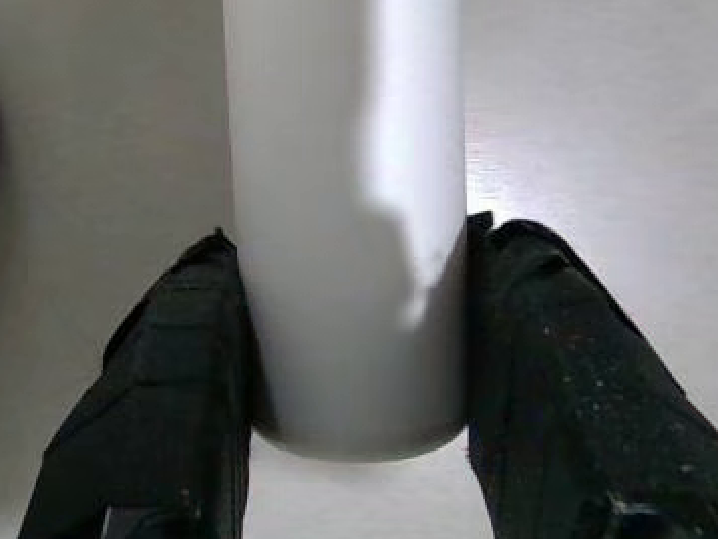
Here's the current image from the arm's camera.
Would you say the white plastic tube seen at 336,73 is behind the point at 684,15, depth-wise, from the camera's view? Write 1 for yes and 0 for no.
0
